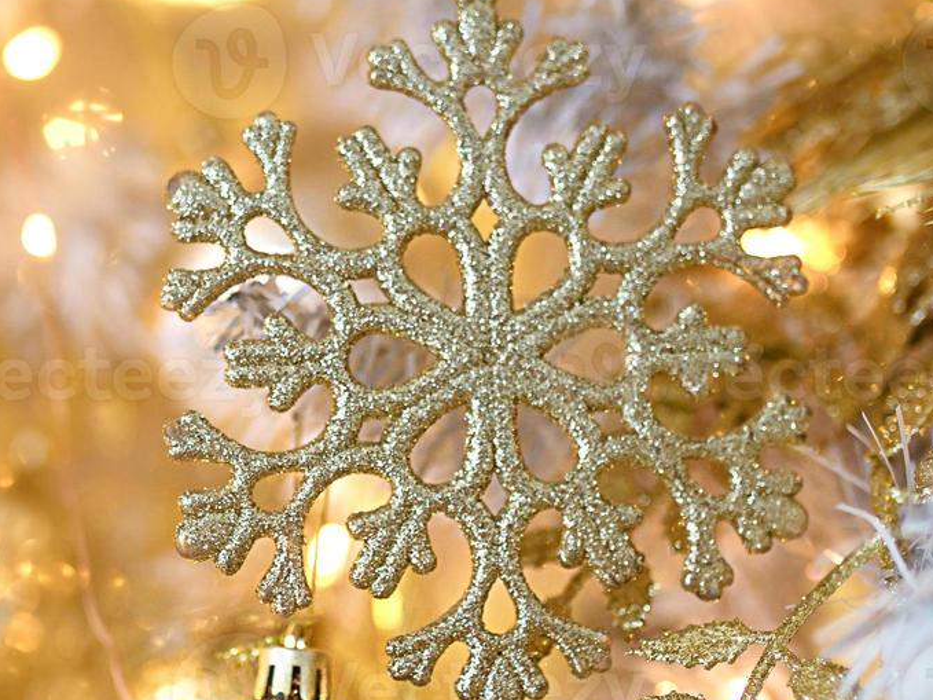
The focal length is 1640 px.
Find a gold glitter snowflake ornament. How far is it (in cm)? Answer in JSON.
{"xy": [484, 362], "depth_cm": 27.8}
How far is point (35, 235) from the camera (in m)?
0.35
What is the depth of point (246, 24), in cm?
35.8
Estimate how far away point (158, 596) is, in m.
0.33
